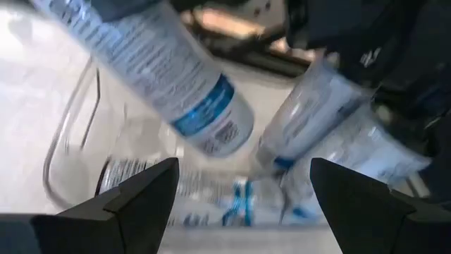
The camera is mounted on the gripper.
forward gap from the jaw tips along the approach axis to the can at <382, 154>: 5 cm
the can at <382, 154> sideways distance from gripper: 10 cm to the right
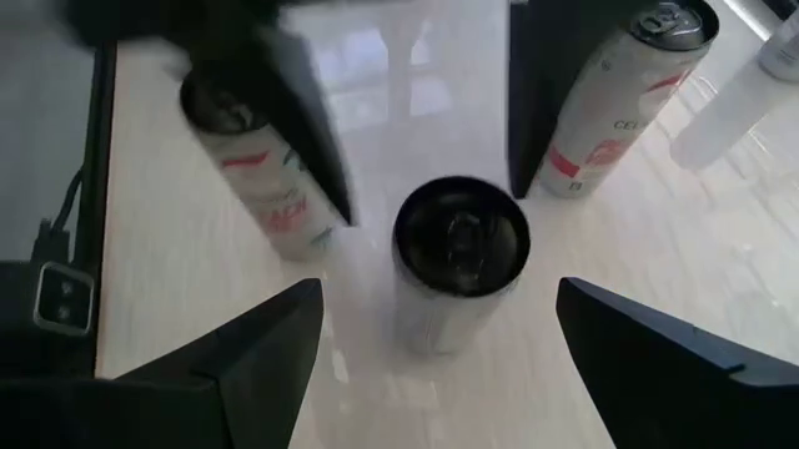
forward gap from the jaw tips along the approach axis to the can at <633, 74>: 15 cm
the can at <633, 74> sideways distance from gripper: 12 cm to the right
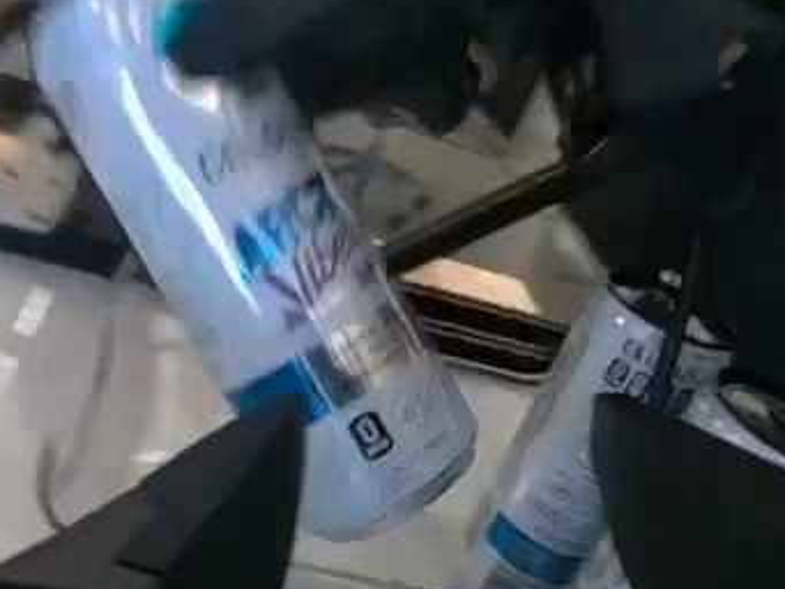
forward gap from the jaw tips along the approach axis to the soda can at <737, 410>: 11 cm
the soda can at <737, 410> sideways distance from gripper: 10 cm to the right
